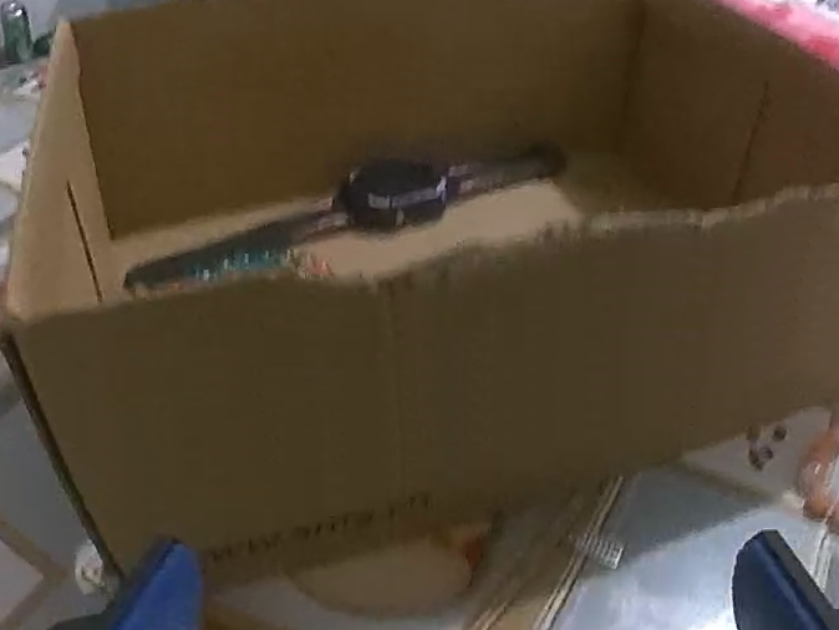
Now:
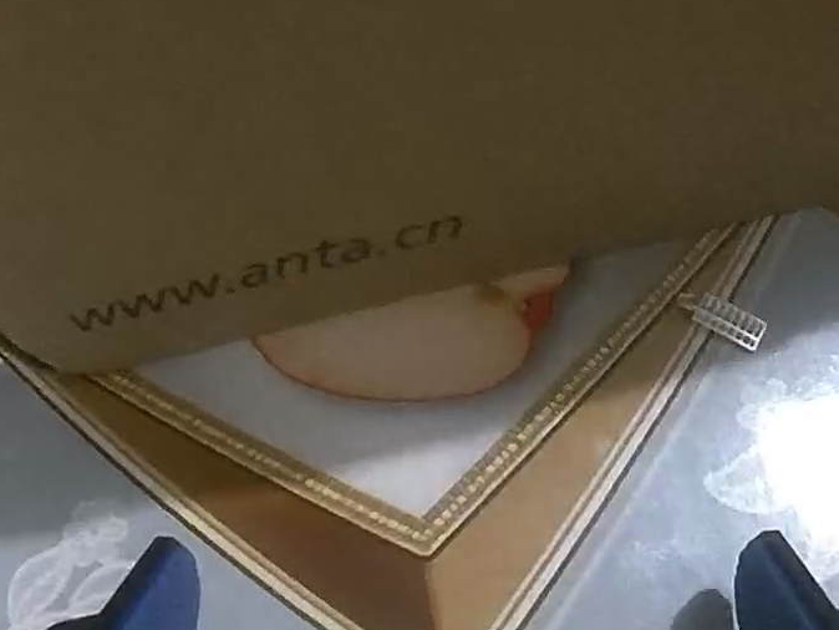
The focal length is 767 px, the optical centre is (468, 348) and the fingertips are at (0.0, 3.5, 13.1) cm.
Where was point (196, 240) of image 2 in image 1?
[266, 516]
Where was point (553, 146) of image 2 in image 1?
[486, 452]
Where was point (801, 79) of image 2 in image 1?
[638, 394]
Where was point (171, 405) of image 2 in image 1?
[240, 619]
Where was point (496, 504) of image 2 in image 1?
out of view
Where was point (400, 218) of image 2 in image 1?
[392, 497]
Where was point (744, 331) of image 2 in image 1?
[609, 553]
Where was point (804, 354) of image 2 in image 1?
[651, 563]
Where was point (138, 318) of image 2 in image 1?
[219, 561]
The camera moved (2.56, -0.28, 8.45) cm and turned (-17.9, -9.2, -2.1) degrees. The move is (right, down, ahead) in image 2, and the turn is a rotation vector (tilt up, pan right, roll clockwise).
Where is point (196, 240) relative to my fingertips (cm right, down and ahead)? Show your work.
In image 1: (266, 516)
Lens distortion: small
Without the rotation = (266, 516) rotated by (17.9, 9.2, 2.1) degrees = (395, 267)
Disparity in x = 395 - 196 = 199 px
Pixels from centre = 395 - 468 = -73 px
Depth = (focal length * move right - pixels from centre * move ahead) / disparity = (767 * 2.56 - (-73) * 8.45) / 199 = (1963.52 - (-616.85)) / 199 = 2580.37 / 199 = 13.0 cm
Right of the camera ≈ -4.9 cm
Down from the camera ≈ -1.9 cm
Offset = (right, down, depth) - fingertips = (-4.9, -1.9, 13.0) - (0.0, 3.5, 13.1) = (-4.9, -5.4, -0.1) cm
Would the fingertips close on that exact spot? no
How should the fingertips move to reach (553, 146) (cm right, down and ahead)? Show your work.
In image 1: (486, 452)
Lens distortion: too large to triangulate
Estimated depth ≈ 12.6 cm
Right of the camera = (x - centre x) * depth / focal length = (553 - 468) * 12.6 / 767 = 1.4 cm
Down from the camera = (y - centre y) * depth / focal length = (146 - 348) * 12.6 / 767 = -3.3 cm
Offset = (right, down, depth) - fingertips = (1.4, -3.3, 12.6) - (0.0, 3.5, 13.1) = (1.4, -6.8, -0.5) cm
Would the fingertips close on that exact spot? no
